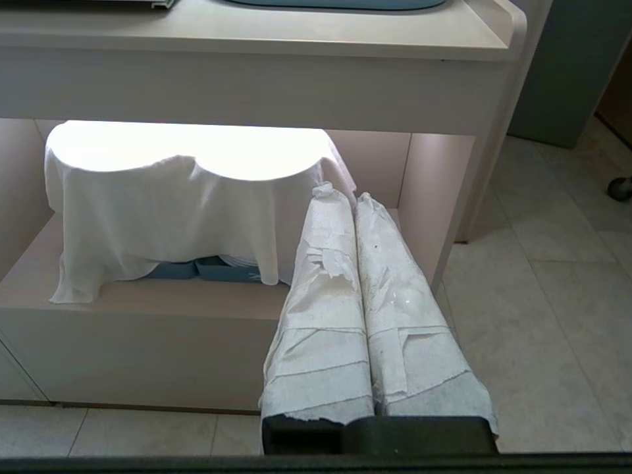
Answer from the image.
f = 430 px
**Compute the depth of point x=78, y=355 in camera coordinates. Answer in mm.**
921

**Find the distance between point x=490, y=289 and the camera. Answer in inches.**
54.9

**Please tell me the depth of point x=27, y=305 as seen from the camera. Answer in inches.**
32.4

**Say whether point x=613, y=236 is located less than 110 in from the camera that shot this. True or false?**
True

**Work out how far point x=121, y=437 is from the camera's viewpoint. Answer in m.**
1.045

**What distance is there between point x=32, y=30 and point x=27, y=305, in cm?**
56.5

